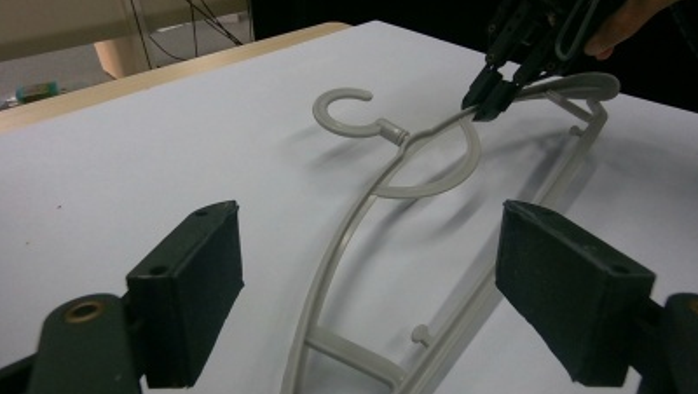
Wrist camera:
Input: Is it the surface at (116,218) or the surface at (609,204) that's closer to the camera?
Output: the surface at (116,218)
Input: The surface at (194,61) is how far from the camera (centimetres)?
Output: about 52.5 cm
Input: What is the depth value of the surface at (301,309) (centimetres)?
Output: about 21.5 cm
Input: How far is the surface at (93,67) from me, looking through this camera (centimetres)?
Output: about 193.4 cm
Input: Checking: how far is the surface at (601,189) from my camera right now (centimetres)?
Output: about 32.0 cm
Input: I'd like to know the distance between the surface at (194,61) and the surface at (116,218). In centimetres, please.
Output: about 34.1 cm
